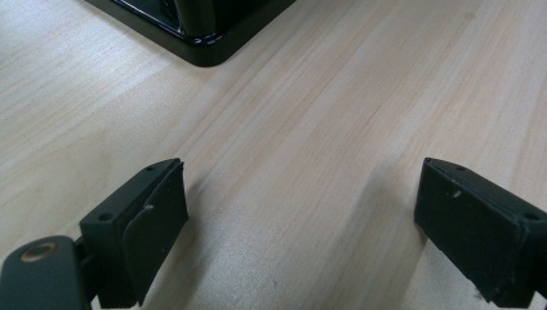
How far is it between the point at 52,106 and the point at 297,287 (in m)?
0.129

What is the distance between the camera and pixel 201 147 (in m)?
0.115

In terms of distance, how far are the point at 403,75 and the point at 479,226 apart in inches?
3.50

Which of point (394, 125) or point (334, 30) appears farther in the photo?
point (334, 30)

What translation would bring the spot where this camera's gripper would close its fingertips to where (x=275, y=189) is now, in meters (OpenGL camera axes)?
(-0.009, -0.006, 0.007)

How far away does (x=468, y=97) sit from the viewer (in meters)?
0.129

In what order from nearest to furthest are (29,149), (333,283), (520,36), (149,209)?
(149,209)
(333,283)
(29,149)
(520,36)

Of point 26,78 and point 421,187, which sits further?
point 26,78

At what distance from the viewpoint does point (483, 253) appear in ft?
0.216

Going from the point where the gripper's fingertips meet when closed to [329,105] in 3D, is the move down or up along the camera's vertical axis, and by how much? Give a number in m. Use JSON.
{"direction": "up", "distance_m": 0.030}

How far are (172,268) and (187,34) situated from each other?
9.8 cm

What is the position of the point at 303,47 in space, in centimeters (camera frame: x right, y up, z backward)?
(1.5, 5.5, -14.3)

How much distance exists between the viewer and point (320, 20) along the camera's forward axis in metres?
0.153

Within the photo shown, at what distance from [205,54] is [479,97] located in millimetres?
128

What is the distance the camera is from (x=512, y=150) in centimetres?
11.6

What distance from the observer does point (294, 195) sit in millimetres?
106

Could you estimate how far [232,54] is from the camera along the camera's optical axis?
0.139 metres

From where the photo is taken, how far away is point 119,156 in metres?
0.113

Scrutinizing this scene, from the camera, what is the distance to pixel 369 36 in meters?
0.147

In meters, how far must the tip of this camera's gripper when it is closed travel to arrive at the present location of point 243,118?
0.034

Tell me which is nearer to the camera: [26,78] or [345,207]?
[345,207]

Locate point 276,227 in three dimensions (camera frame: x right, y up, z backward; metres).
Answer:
(0.001, -0.026, -0.100)

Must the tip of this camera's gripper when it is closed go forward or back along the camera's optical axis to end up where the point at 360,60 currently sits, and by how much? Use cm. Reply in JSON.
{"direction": "forward", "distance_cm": 2.6}

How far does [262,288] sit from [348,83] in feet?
0.314

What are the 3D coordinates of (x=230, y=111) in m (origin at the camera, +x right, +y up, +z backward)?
(-0.019, 0.019, -0.123)

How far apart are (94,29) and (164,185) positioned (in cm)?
12.3

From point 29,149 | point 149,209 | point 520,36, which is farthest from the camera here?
point 520,36
